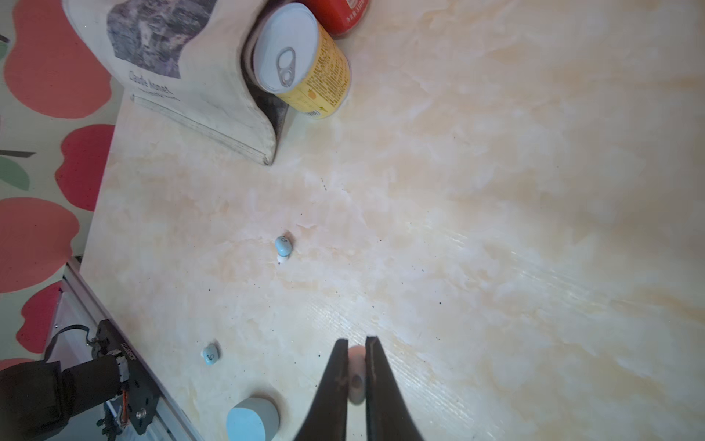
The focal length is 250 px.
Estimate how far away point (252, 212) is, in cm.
31.1
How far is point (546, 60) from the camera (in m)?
0.190
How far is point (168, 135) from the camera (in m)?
0.406
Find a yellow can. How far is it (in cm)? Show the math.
Location: (299, 63)
Endpoints: (267, 91), (332, 39)
Size in pixels = √((332 − 267)² + (91 − 39)²) = 83 px
Real size ≈ 7.3 cm
Depth = focal length × real size ÷ size in pixels = 250 × 7.3 ÷ 83 = 22.0 cm
